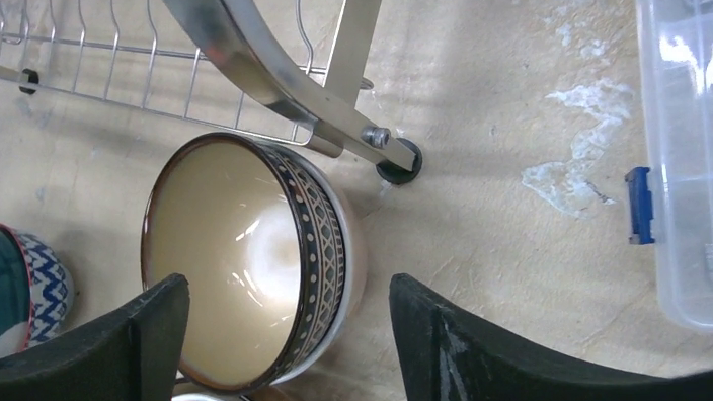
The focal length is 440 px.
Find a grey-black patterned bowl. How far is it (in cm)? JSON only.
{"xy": [242, 232], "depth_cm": 23.4}
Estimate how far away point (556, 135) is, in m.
0.20
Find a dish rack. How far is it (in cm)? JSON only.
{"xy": [87, 43], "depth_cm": 37.2}
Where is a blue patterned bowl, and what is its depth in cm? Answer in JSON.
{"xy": [51, 283], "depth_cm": 33.3}
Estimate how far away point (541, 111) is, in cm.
20.0
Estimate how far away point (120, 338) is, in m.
0.09
